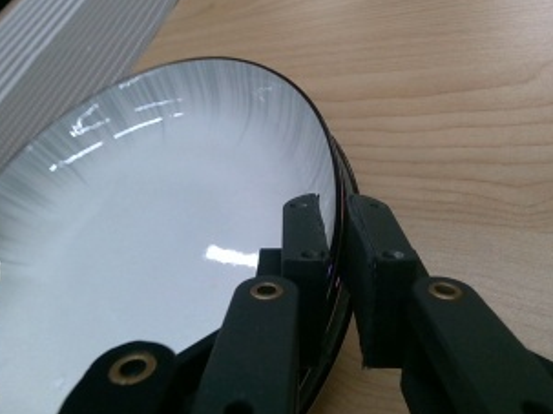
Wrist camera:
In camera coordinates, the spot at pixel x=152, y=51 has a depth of 30.9 cm.
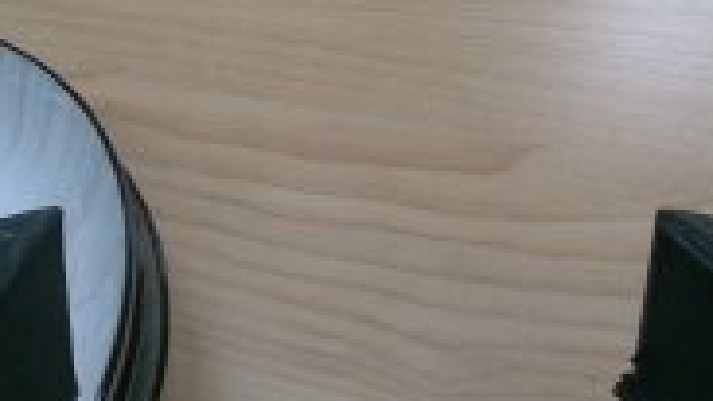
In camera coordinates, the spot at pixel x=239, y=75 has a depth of 25.5 cm.
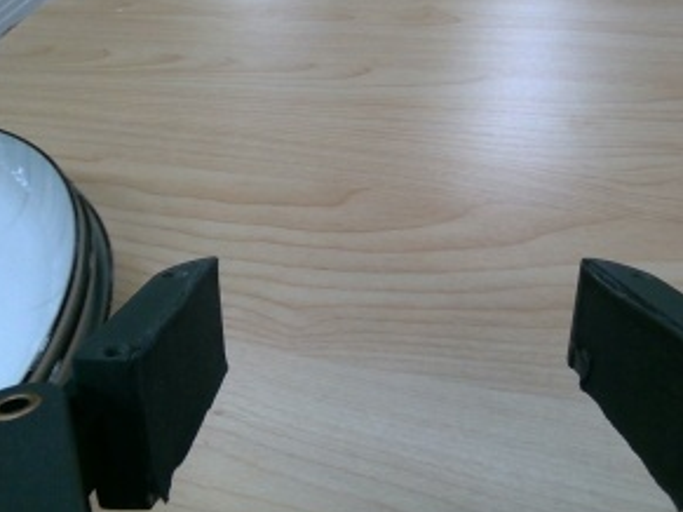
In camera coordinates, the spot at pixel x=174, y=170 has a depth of 25.0 cm.
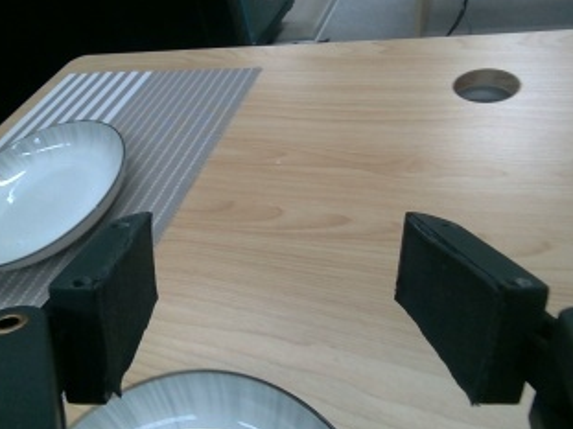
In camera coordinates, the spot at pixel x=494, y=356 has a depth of 7.2 cm.
